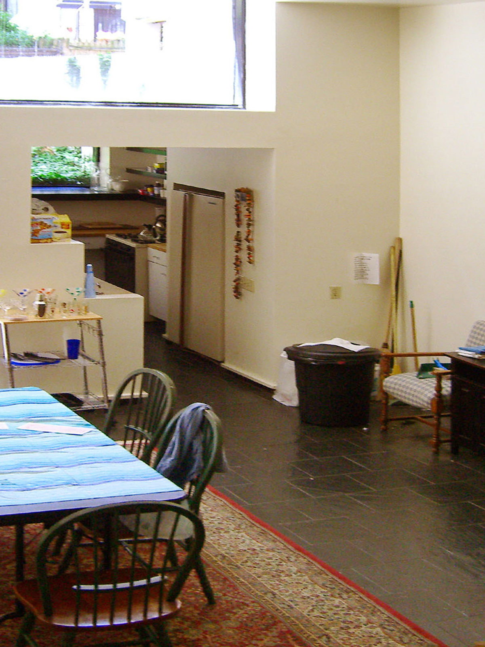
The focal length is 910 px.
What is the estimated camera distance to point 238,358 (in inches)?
341

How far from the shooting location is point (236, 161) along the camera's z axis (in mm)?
8391

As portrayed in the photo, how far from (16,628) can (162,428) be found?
107 centimetres

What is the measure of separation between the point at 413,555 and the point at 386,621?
2.62ft

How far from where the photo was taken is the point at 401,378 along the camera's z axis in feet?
22.3

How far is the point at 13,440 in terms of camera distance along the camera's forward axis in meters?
3.89

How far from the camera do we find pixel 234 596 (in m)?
4.07

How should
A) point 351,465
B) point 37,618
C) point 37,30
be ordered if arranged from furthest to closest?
point 37,30 → point 351,465 → point 37,618

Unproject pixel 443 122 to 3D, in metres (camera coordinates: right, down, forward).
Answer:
(1.64, -1.64, 7.39)

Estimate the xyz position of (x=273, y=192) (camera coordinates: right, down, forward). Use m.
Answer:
(0.27, -1.12, 7.72)

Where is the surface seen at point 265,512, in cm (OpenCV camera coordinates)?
(13, 109, 521)

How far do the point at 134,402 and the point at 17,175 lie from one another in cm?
203

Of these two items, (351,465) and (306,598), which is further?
(351,465)

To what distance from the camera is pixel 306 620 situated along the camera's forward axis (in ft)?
12.7

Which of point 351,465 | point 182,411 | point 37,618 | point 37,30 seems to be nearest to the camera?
point 37,618

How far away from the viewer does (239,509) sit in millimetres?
5223

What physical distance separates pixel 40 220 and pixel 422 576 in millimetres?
4281

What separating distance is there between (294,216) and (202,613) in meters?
4.47

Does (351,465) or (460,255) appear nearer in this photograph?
(351,465)

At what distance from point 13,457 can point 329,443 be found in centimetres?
333

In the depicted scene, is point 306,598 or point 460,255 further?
point 460,255

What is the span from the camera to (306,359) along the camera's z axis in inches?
270

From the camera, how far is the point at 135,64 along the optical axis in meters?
7.52
